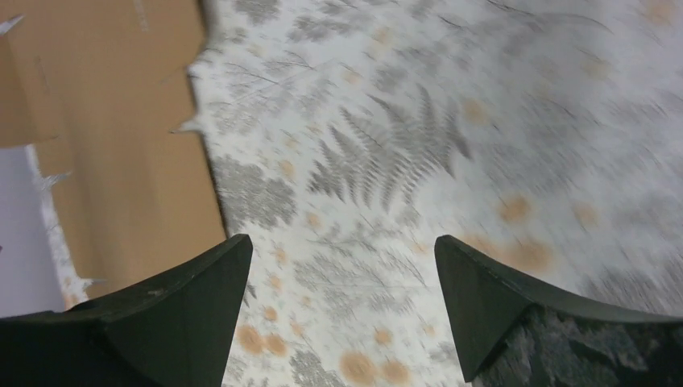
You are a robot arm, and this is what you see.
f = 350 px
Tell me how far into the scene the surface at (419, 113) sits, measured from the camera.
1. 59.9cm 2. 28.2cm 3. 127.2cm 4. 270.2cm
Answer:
2.
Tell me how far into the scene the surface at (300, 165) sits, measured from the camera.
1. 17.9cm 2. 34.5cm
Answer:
2.
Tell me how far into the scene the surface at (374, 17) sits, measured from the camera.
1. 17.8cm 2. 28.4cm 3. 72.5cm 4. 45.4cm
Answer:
2.
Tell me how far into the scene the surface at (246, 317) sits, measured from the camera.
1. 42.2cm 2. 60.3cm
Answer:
1.
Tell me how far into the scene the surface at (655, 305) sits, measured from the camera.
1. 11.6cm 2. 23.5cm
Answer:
2.
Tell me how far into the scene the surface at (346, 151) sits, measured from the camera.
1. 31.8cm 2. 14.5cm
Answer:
1.
